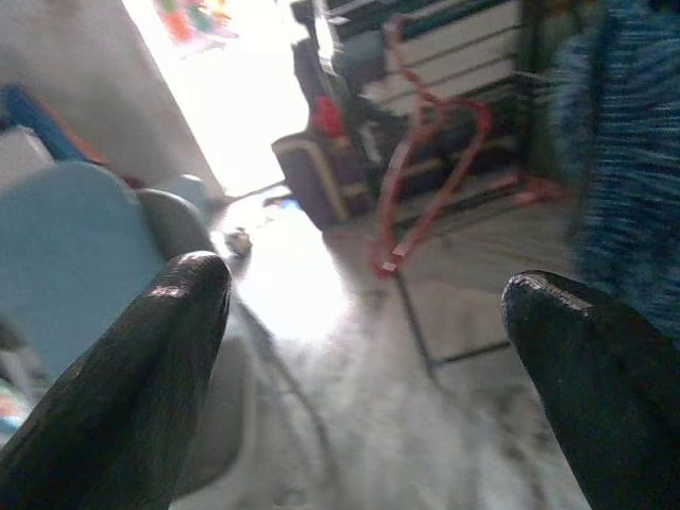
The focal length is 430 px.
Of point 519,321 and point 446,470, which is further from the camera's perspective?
point 446,470

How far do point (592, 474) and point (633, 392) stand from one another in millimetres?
20

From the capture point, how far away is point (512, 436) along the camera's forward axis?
0.919 m

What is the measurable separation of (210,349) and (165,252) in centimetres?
75.5

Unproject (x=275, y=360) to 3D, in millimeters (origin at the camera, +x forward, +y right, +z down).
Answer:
(946, -149, 236)

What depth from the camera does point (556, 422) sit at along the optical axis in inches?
3.25

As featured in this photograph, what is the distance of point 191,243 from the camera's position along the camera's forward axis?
2.541 ft

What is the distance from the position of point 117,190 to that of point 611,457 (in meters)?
0.804

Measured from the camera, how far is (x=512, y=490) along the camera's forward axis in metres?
0.837

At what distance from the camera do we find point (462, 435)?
3.136 feet

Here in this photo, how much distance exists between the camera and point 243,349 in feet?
2.654

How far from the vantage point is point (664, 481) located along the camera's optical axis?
60 millimetres

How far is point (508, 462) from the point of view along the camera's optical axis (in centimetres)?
87.9

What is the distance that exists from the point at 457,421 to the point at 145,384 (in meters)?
1.035

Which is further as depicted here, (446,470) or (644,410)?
(446,470)

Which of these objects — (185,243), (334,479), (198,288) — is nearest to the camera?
(198,288)

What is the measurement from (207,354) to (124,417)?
27 mm

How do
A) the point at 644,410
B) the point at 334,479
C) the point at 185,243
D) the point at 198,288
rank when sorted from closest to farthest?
the point at 644,410, the point at 198,288, the point at 185,243, the point at 334,479

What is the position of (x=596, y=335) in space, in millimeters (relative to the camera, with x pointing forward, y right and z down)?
(71, 42, 14)

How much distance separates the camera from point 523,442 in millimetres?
902

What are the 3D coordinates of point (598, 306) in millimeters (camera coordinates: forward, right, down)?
(76, 45, 10)

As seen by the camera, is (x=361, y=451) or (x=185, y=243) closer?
(x=185, y=243)
